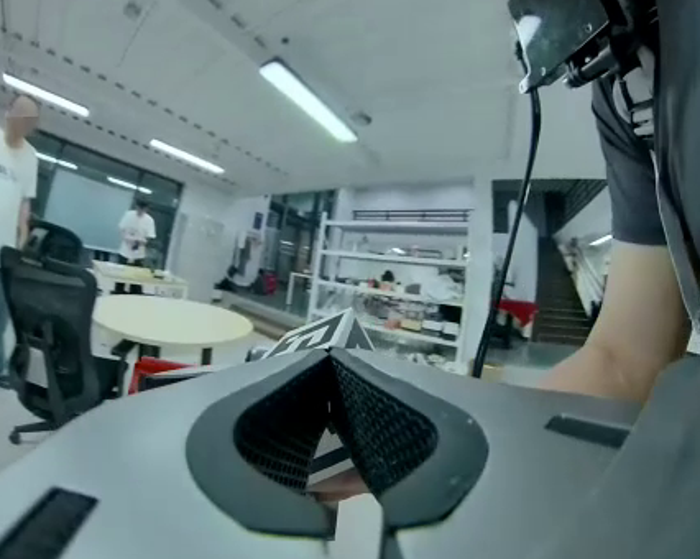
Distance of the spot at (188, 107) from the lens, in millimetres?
approximately 2254mm

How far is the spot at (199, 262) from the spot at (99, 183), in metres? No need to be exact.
approximately 2.64m

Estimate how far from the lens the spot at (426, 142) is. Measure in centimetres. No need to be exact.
approximately 284cm

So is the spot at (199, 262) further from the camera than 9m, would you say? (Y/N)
N

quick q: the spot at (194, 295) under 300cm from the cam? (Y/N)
N

